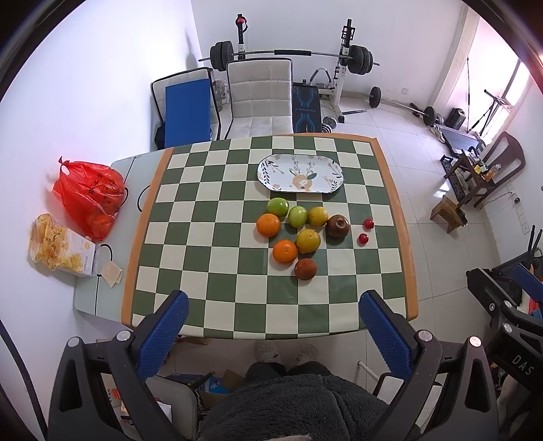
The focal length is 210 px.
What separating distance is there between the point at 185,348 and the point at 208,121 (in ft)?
4.600

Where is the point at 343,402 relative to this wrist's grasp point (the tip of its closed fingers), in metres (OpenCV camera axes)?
(0.124, 0.266, 0.125)

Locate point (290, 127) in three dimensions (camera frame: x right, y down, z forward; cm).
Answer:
(11.2, -66.8, 123.3)

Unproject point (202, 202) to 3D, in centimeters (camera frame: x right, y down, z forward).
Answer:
(-22.7, -8.9, 64.4)

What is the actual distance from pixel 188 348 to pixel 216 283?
2.845 ft

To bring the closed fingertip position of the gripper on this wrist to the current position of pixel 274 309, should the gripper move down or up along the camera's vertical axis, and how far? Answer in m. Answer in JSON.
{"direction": "down", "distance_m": 0.169}

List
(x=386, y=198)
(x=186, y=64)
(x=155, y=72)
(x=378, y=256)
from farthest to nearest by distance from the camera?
(x=186, y=64) → (x=155, y=72) → (x=386, y=198) → (x=378, y=256)

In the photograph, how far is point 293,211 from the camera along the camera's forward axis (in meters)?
0.570

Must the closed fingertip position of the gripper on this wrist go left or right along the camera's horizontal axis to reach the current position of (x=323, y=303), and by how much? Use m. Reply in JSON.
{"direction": "right", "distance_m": 0.132}

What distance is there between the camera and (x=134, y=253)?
0.574m

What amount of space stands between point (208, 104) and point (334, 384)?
1398mm

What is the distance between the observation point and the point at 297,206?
1.895ft

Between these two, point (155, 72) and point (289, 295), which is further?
point (155, 72)

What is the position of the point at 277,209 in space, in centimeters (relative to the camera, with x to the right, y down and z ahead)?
(1.3, -5.9, 57.9)

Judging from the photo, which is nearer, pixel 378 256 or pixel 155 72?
pixel 378 256

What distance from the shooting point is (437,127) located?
1902mm

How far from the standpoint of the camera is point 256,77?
1045 mm

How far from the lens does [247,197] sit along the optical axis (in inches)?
25.46

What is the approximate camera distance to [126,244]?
0.590 m

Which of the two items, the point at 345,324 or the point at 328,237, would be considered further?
the point at 328,237

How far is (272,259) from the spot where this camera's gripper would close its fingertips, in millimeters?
436

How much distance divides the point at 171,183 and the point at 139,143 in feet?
2.100

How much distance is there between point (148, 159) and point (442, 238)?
211.9 cm

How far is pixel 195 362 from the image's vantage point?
3.357ft

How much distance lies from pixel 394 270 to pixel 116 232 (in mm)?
945

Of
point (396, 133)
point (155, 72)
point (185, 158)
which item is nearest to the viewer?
point (185, 158)

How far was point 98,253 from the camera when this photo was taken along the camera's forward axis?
0.575 m
